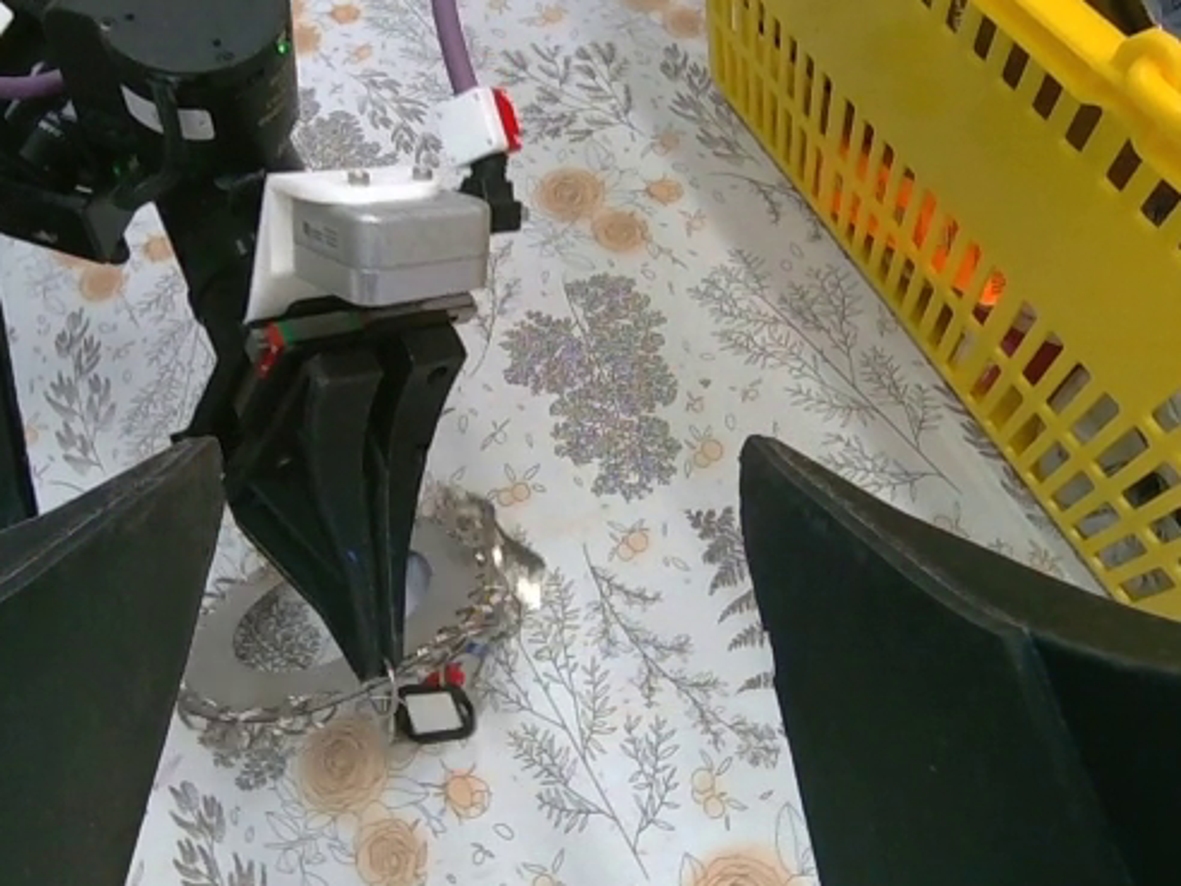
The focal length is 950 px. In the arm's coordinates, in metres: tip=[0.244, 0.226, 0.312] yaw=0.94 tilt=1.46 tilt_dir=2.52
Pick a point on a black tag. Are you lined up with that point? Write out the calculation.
Black tag: at (433, 711)
Going straight down, the gripper lands at: (564, 771)
Error right in the image ≈ -0.048 m
Error up in the image ≈ 0.015 m
Image right, in the arm's axes = (cos(yaw), sin(yaw)) = (cos(0.94), sin(0.94)) = (0.590, 0.808)
Image up, in the arm's axes = (-sin(yaw), cos(yaw)) = (-0.808, 0.590)
Move = error right × image right + error up × image up = -0.048 × (0.590, 0.808) + 0.015 × (-0.808, 0.590) = (-0.040, -0.030) m
Target = tip + move = (0.244, 0.226) + (-0.040, -0.030) = (0.204, 0.196) m
Distance to move = √((-0.040)² + (-0.030)²) = 0.050 m
Lined up (within 0.02 m)? 0.050 ≥ 0.02, so no
